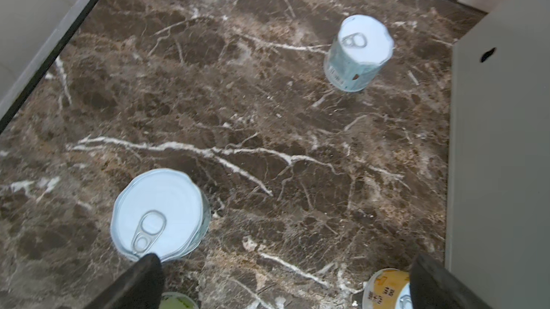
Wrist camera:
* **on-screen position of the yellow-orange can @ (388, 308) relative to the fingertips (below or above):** Below
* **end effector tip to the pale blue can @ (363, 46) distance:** 28.7 centimeters
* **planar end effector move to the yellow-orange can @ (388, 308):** Right: 9.7 centimeters, down: 15.3 centimeters
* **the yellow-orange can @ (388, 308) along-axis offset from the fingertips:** 7.3 centimeters
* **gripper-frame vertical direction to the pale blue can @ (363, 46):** Up
